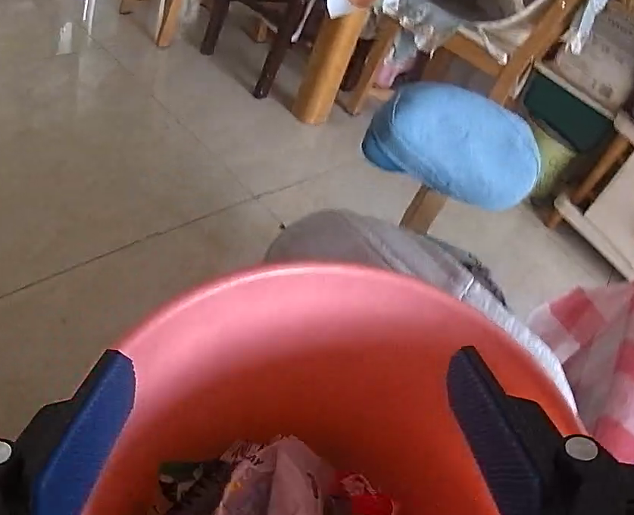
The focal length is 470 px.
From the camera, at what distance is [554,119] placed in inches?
51.33

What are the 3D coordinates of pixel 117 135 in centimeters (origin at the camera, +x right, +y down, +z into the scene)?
(-47.6, -28.9, 101.4)

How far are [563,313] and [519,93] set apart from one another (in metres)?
1.08

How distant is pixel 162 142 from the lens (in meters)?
1.05

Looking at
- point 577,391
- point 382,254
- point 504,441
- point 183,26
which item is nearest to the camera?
point 504,441

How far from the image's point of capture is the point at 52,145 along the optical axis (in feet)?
2.99

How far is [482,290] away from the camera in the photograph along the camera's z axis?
0.27 m

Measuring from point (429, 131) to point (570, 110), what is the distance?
3.436 feet

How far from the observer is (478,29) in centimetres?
108.3

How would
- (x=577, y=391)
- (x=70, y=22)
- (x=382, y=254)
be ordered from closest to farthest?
(x=382, y=254) < (x=577, y=391) < (x=70, y=22)

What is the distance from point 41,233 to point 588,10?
1360 mm

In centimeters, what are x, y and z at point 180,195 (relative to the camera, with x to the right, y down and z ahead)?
(-28.8, -12.9, 95.2)

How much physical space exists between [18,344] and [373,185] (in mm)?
913

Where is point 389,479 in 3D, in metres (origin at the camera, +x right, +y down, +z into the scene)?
(0.042, 0.125, 0.240)

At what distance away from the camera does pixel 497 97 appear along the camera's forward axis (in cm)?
114.3

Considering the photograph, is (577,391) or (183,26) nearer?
(577,391)

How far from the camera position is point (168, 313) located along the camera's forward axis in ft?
0.50

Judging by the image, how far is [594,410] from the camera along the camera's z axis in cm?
28.6

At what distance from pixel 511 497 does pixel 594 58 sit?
1.55 m

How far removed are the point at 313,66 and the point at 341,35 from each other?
0.12 metres

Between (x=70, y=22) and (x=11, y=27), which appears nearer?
(x=11, y=27)

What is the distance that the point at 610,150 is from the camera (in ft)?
3.86

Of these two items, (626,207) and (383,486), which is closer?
(383,486)
